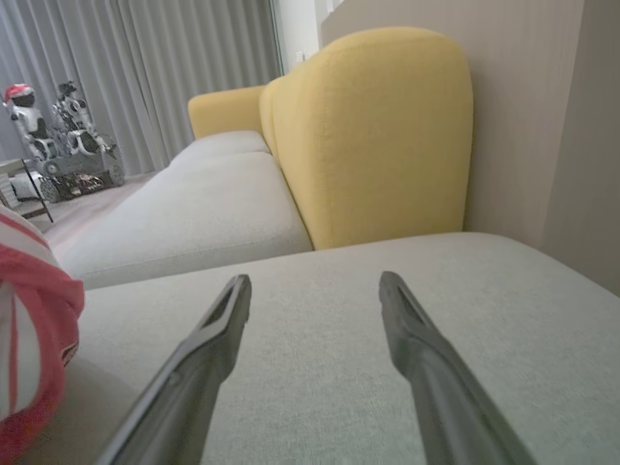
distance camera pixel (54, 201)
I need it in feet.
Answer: 9.4 feet
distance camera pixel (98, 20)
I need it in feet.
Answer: 10.2 feet
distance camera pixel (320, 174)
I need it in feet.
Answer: 2.0 feet
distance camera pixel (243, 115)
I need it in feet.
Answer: 9.2 feet
